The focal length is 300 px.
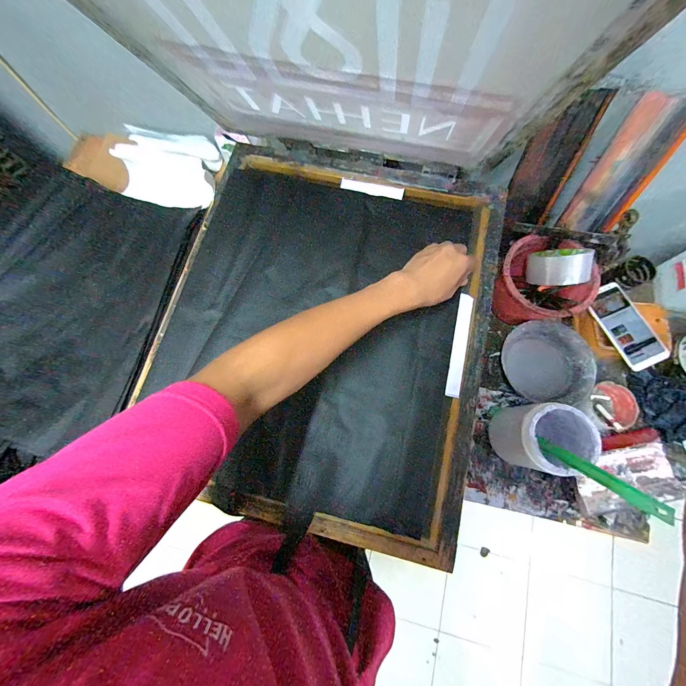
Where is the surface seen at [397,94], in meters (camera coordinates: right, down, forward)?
(0.055, -0.254, 0.306)

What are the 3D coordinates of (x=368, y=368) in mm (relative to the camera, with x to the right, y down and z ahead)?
(38, 38, 451)

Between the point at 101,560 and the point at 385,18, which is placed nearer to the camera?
the point at 101,560

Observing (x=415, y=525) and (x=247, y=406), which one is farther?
(x=415, y=525)

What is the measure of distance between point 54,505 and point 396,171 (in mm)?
592

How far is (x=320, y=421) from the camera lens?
1.442 feet

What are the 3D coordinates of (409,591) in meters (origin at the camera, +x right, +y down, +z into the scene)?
(0.273, 1.023, 1.229)

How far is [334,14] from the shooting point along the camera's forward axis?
21.5cm

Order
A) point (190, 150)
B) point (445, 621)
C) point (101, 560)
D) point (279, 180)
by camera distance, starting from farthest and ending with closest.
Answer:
point (445, 621)
point (190, 150)
point (279, 180)
point (101, 560)

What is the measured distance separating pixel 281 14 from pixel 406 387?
0.403 metres

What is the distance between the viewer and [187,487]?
0.710 ft

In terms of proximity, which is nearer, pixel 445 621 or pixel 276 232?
pixel 276 232

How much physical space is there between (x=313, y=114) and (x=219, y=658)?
0.530 meters

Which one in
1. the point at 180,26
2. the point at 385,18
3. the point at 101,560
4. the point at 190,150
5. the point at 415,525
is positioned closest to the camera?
the point at 101,560

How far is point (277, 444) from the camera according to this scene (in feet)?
1.408

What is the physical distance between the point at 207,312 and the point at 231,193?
22.5 centimetres

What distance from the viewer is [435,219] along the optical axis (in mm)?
514

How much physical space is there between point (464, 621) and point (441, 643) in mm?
115

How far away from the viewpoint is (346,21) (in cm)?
21.9

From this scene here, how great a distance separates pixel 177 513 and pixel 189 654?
0.081 metres

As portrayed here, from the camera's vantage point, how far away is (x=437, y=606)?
3.853 ft

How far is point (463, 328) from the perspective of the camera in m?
0.460

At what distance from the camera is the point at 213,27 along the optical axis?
0.257 meters
